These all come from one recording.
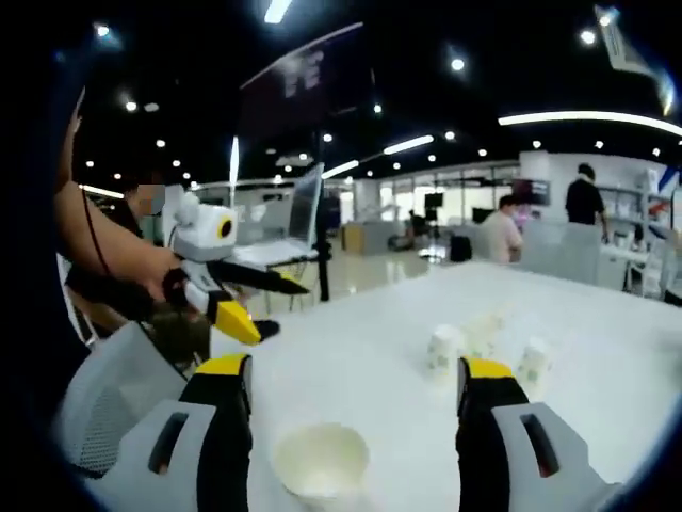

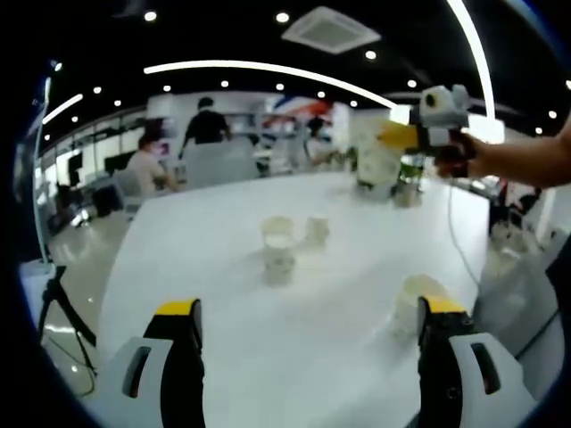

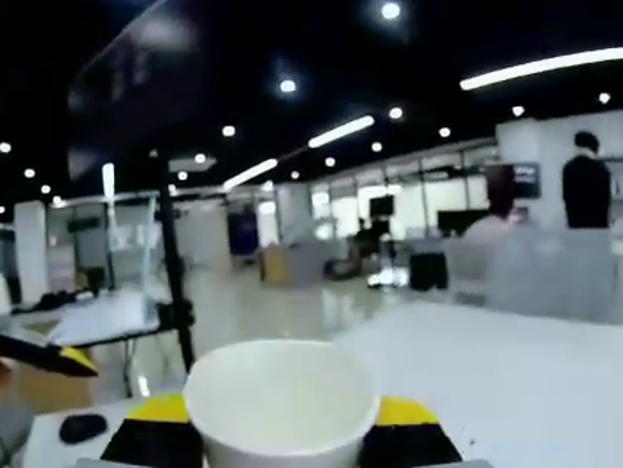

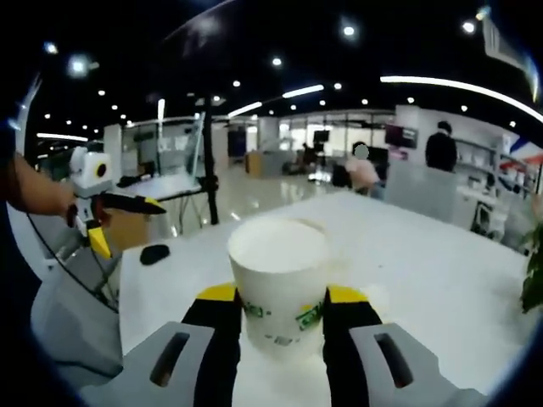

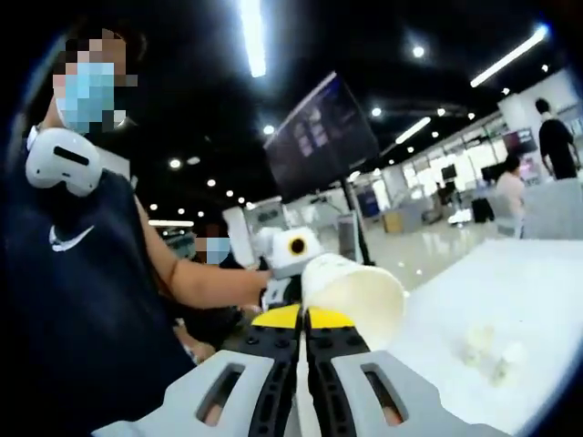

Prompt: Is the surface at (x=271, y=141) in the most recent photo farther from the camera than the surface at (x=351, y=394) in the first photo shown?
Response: Yes.

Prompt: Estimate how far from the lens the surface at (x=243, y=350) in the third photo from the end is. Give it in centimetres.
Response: 10.8 cm.

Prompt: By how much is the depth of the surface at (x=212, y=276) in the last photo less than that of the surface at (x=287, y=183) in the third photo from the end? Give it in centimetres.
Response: 565.4 cm.

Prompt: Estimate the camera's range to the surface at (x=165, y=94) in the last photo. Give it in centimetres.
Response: 138.2 cm.

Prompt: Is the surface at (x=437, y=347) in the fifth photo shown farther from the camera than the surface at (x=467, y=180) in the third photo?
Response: No.

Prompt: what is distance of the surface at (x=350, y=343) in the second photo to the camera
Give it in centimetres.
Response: 22.7 cm.

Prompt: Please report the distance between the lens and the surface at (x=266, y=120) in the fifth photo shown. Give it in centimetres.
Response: 260.4 cm.

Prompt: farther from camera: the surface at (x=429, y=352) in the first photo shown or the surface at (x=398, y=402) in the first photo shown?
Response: The surface at (x=429, y=352) in the first photo shown.

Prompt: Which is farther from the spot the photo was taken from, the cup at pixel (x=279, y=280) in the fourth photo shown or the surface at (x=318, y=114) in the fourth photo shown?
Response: The surface at (x=318, y=114) in the fourth photo shown.

